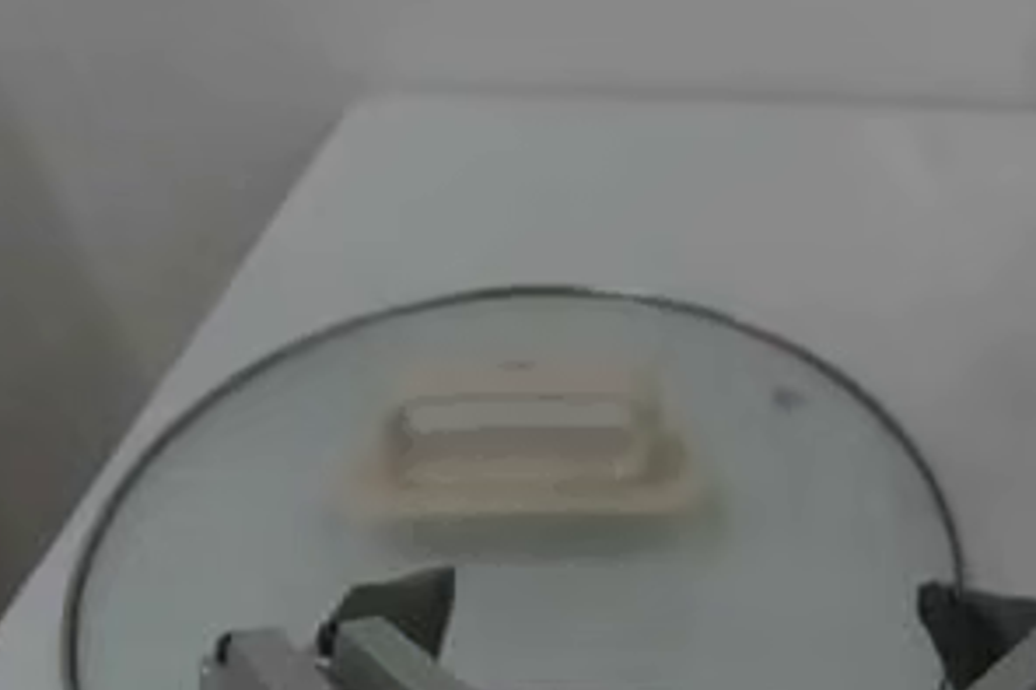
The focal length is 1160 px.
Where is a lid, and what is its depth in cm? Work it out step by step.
Position in the image: (736, 600)
Edges: (65, 658), (908, 438)
Size in pixels = √((908 - 65)² + (658 - 438)²) = 871 px
True size ≈ 28.1 cm
Distance = focal length · true size / size in pixels = 1160 · 28.1 / 871 = 37.4 cm
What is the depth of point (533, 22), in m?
0.638
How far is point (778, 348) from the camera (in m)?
0.454
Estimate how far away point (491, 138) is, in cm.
61.6
